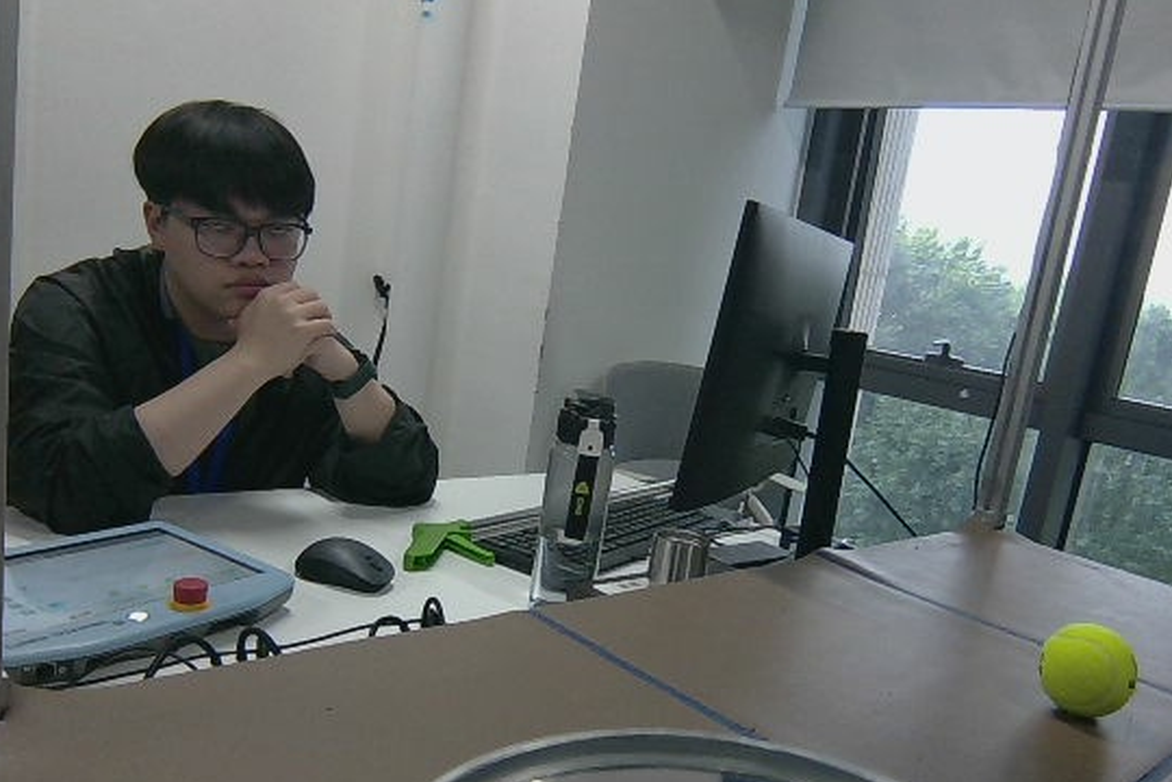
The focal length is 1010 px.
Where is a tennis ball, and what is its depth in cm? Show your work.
Location: (1088, 665)
Opposite edges: (1088, 624), (1088, 715)
Apparent size = 715 - 624 = 91 px
Actual size ≈ 6.5 cm
Depth = focal length * actual size / apparent size = 1010 * 6.5 / 91 = 72.1 cm
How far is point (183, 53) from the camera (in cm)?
231.6
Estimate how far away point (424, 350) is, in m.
2.705
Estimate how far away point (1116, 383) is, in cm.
261.3
